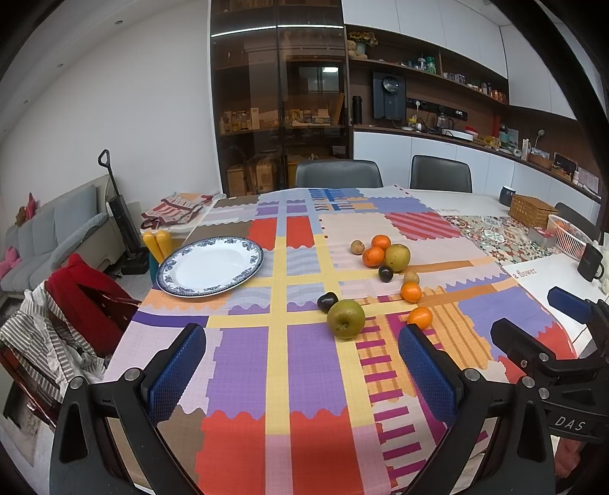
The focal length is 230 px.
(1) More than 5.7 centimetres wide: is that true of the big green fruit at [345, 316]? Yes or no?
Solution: no
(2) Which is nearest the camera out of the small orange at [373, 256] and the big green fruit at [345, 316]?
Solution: the big green fruit
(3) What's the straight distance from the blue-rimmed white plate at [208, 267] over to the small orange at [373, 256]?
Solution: 31.1 centimetres
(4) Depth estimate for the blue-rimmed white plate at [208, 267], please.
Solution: 43.4 centimetres
